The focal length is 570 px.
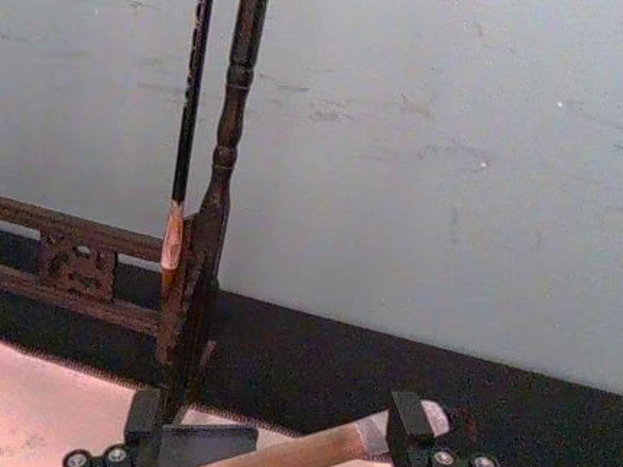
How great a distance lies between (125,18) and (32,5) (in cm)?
8.2

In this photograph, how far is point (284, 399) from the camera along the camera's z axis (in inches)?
14.82

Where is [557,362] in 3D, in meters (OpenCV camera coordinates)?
(0.195, 0.103, 0.478)

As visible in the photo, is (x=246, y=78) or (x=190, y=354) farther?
(x=190, y=354)

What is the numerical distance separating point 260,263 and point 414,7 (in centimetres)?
23.1

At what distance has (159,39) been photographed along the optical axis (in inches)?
17.03

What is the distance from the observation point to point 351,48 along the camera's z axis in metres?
0.416

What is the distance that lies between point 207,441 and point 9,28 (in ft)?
1.259

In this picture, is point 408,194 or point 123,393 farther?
point 408,194

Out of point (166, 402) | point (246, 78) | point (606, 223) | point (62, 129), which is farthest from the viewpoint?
point (62, 129)

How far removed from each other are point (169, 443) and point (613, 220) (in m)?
0.348

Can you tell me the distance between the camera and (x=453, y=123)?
1.393ft

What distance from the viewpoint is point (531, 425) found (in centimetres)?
40.8

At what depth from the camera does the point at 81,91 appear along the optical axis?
45.6 cm

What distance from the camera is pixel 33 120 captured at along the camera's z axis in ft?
1.547

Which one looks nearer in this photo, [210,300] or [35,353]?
[210,300]

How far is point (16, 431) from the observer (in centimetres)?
29.6

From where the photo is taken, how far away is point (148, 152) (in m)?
0.466

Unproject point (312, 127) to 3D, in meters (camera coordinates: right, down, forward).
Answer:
(0.000, -0.081, 0.440)

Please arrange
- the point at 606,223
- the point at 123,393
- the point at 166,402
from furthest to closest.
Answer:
the point at 606,223, the point at 123,393, the point at 166,402

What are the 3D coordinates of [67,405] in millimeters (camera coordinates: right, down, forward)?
(-144, 102, 322)

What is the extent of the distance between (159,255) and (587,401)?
0.341m

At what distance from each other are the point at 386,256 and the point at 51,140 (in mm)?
304
